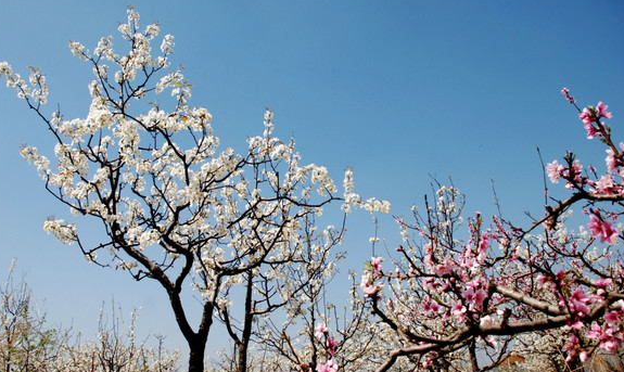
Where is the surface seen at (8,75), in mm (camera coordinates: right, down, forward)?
(-5537, -2015, 6478)

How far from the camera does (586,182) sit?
240 centimetres

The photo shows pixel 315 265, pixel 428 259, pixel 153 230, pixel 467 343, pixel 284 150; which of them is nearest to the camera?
pixel 467 343

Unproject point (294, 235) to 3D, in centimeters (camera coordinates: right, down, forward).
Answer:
(-45, 129, 921)

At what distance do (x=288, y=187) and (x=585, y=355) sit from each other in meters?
6.50

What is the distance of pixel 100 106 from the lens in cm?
625

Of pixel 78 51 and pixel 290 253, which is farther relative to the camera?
pixel 290 253

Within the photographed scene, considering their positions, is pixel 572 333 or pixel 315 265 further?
pixel 315 265

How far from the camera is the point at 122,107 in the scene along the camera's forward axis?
690 cm

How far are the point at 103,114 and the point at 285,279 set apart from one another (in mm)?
5968

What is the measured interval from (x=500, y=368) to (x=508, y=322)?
192 inches

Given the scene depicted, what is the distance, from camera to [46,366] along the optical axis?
38.7ft

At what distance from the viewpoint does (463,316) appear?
2050 mm

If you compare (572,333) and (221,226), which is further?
(221,226)

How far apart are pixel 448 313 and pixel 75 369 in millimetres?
15461

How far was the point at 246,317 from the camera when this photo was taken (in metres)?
8.66

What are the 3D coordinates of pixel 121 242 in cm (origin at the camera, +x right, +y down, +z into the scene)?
(-342, 101, 638)

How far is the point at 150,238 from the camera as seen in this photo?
622 centimetres

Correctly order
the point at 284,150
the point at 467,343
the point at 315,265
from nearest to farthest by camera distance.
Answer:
the point at 467,343 → the point at 284,150 → the point at 315,265

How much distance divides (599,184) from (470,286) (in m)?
1.14

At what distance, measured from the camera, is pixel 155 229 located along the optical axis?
20.7 feet

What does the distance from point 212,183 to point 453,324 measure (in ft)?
15.8

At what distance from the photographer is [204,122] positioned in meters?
6.71
